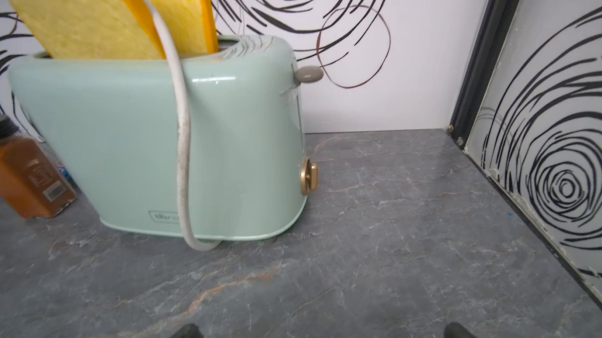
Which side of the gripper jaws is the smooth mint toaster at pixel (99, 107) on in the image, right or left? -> left
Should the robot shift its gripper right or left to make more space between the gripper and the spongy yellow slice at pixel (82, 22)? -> right
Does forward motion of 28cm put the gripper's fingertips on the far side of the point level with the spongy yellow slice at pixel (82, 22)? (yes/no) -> yes
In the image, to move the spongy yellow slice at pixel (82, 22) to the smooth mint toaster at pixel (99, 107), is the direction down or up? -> down
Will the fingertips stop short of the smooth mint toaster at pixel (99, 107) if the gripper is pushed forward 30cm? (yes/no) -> no
